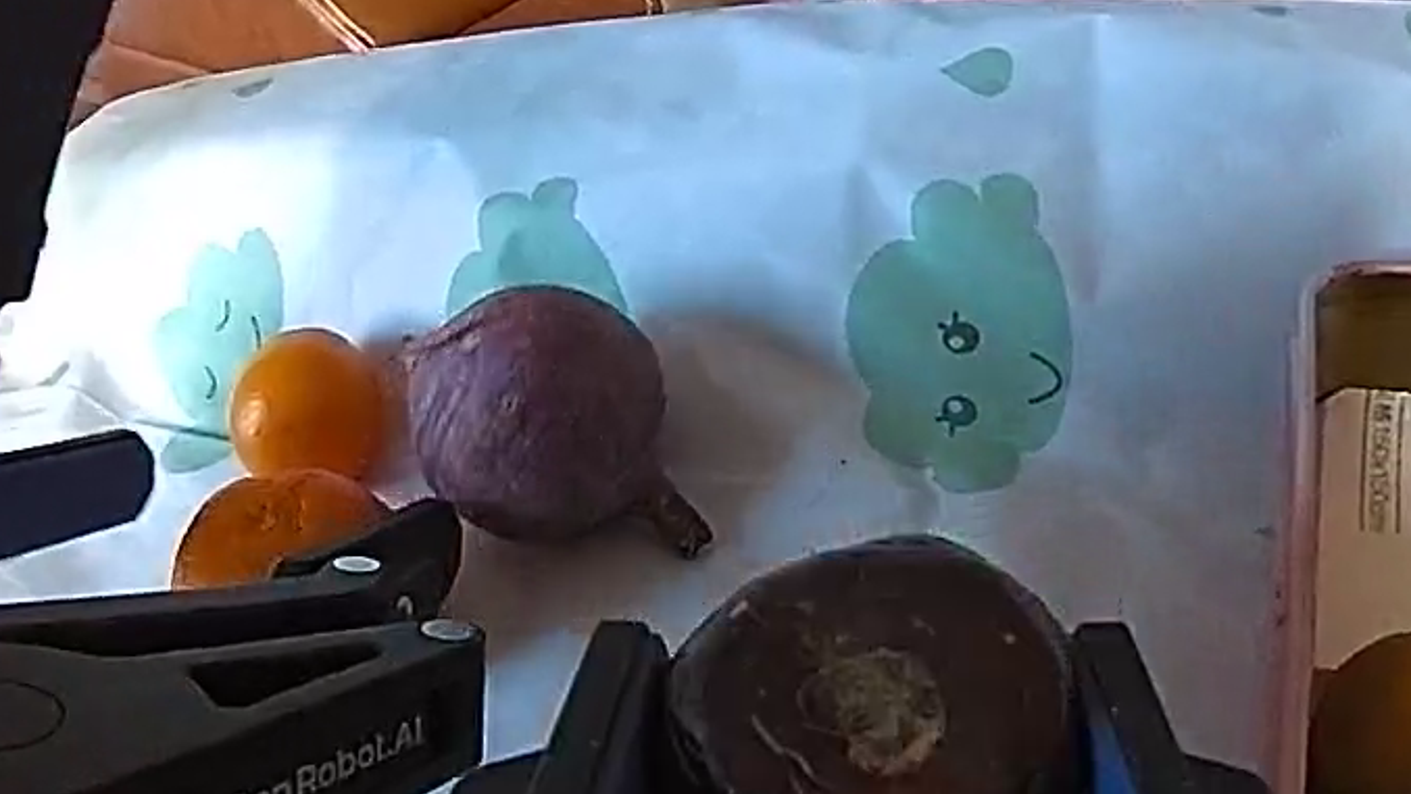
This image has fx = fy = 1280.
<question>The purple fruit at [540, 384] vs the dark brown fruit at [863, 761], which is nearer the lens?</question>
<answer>dark brown fruit</answer>
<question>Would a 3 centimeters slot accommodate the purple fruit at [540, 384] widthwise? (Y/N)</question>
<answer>N</answer>
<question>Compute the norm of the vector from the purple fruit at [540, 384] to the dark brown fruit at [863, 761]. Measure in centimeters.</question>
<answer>13.3</answer>
